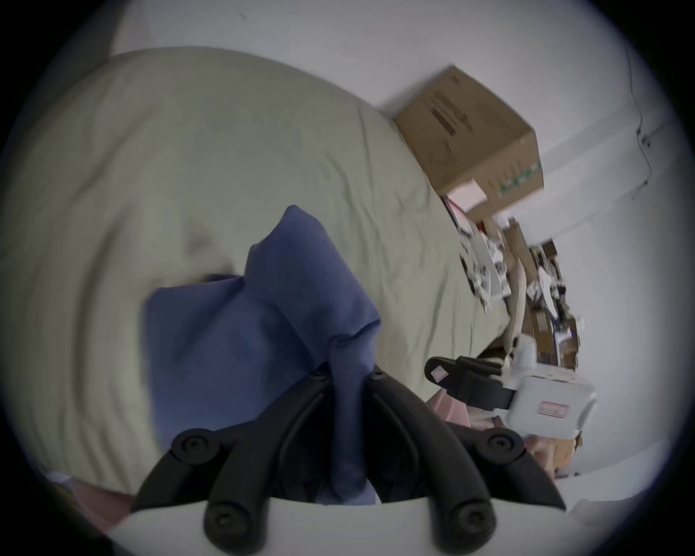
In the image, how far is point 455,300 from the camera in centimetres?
47.9

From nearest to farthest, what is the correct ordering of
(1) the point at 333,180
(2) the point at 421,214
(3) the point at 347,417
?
(3) the point at 347,417 < (1) the point at 333,180 < (2) the point at 421,214

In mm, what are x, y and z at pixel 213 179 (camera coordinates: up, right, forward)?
(129, -174, 211)

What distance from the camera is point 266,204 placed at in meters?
0.25

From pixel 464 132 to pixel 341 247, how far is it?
780 millimetres

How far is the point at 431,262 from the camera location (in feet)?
1.50

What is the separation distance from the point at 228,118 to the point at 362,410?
44.9 cm

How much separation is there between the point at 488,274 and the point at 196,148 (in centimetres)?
88.1

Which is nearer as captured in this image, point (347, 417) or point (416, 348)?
point (347, 417)

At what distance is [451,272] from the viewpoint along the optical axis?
1.695 ft

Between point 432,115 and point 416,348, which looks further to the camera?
point 432,115

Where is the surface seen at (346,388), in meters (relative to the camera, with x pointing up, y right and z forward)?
(-0.050, -0.001, 0.086)

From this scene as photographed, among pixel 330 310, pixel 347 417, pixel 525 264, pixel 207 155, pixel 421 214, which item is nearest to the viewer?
pixel 347 417

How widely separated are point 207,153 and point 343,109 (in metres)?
0.54

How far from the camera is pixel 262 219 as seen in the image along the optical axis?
0.24 m

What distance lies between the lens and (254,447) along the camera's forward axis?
4.3cm

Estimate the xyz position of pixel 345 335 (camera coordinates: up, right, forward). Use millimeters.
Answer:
(-29, -1, 104)

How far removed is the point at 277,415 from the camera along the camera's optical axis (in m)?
0.06

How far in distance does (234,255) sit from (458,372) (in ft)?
0.96

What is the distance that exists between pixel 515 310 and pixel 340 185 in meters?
1.05

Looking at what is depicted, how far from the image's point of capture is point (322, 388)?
3.19 inches

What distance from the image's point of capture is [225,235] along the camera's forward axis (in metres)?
0.20

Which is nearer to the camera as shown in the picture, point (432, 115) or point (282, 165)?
point (282, 165)
